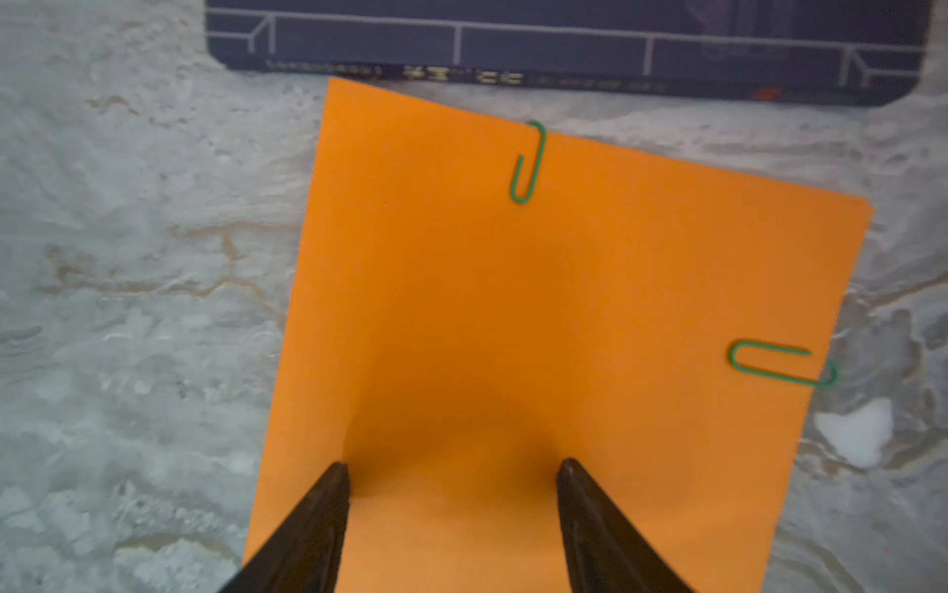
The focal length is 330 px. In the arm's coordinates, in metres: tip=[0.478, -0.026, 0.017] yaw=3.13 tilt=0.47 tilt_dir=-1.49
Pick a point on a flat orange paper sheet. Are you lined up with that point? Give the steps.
Flat orange paper sheet: pixel (512, 307)
Where the gripper would land: (457, 481)
Offset right in the picture ≈ 0.014 m
Offset up in the picture ≈ 0.046 m
Picture right, in the arm's axes = (cos(yaw), sin(yaw)) = (cos(3.13), sin(3.13)) = (-1.000, 0.012)
Picture up, in the arm's axes = (-sin(yaw), cos(yaw)) = (-0.012, -1.000)
Move = offset right * picture right + offset up * picture up = 0.014 * (-1.000, 0.012) + 0.046 * (-0.012, -1.000) = (-0.015, -0.046) m
Target = tip + move = (0.478, -0.026) + (-0.015, -0.046) = (0.463, -0.072) m
Length of the move = sqrt((-0.015)^2 + (-0.046)^2) = 0.048 m
Lined up (within 0.02 m)? 0.048 >= 0.02, so no
